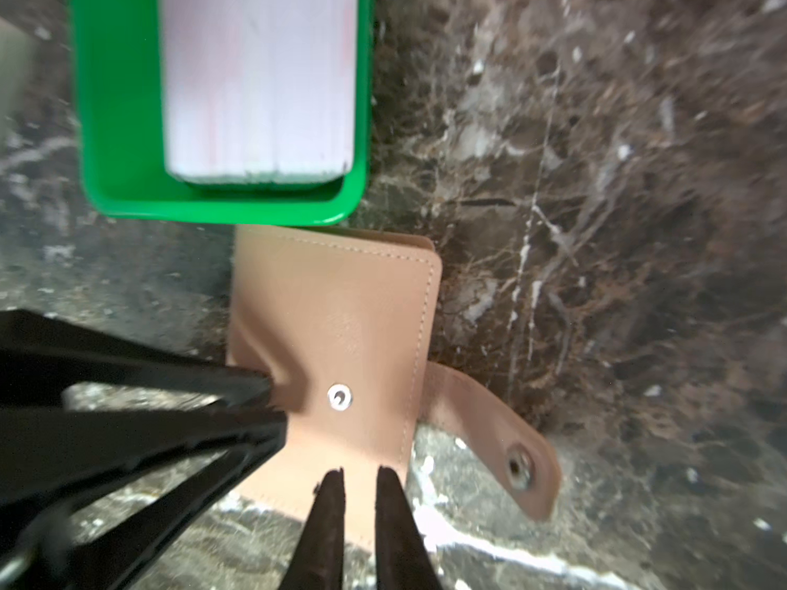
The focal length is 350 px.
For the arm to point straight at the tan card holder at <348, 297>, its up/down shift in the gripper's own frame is 1.1in up.
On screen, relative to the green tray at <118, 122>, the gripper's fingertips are lower.
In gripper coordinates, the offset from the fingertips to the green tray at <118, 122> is 3.1in to the left, 3.2in up and 2.4in forward.
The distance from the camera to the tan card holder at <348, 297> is 4.8in.
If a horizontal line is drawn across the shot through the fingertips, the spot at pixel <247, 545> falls below it.
